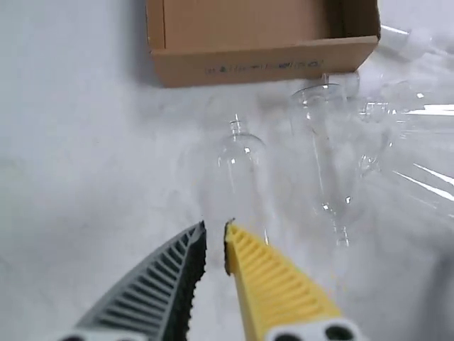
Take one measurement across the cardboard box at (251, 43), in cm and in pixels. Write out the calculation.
True size ≈ 16.3 cm
Edges: (148, 43), (377, 43)
Size in pixels = 377 - 148 = 229 px
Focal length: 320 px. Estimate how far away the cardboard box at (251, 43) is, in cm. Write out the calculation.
Depth = focal length × true size / size in pixels = 320 × 16.3 / 229 = 22.8 cm
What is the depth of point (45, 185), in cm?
25.8
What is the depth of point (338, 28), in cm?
27.7
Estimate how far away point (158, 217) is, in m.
0.254
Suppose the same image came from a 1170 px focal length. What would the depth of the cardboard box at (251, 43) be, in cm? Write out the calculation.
Depth = focal length × true size / size in pixels = 1170 × 16.3 / 229 = 83.3 cm
